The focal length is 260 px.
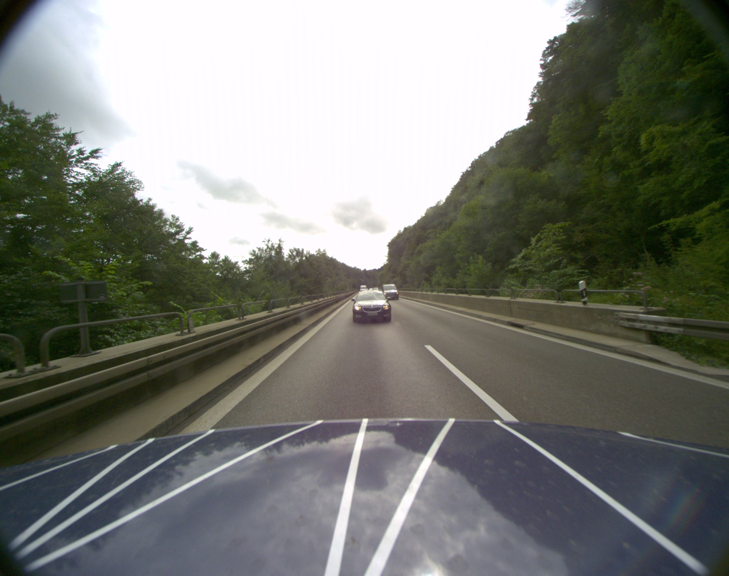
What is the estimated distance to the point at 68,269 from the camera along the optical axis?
23.1 feet

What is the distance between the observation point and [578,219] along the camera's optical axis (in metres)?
21.2

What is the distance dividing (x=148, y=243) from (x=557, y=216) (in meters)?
27.8

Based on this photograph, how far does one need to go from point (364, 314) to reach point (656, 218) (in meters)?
18.3

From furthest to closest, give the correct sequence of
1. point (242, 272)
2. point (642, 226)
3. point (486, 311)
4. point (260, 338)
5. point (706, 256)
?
point (242, 272) → point (642, 226) → point (486, 311) → point (706, 256) → point (260, 338)

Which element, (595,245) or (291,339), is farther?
(595,245)

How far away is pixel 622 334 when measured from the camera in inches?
233

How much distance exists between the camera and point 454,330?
9.41 meters

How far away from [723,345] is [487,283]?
53.5 feet

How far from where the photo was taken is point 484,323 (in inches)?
424

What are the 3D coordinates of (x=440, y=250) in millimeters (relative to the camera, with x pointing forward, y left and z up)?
(40888, -11864, 6422)

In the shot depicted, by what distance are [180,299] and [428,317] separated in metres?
13.8

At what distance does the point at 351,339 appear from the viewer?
8432 mm

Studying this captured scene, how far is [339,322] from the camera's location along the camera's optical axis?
1279cm

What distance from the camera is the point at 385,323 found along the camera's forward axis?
465 inches

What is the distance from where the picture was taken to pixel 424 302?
2275 centimetres

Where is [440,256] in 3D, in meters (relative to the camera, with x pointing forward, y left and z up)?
(44.42, -12.91, 5.87)

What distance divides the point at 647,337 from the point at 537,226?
18.1 meters

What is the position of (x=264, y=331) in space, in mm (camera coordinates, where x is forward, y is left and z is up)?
(7212, 2847, -1148)

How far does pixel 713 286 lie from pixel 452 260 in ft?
114

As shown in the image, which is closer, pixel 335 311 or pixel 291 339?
pixel 291 339

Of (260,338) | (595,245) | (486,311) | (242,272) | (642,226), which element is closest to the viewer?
(260,338)

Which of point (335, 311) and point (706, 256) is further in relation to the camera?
point (335, 311)
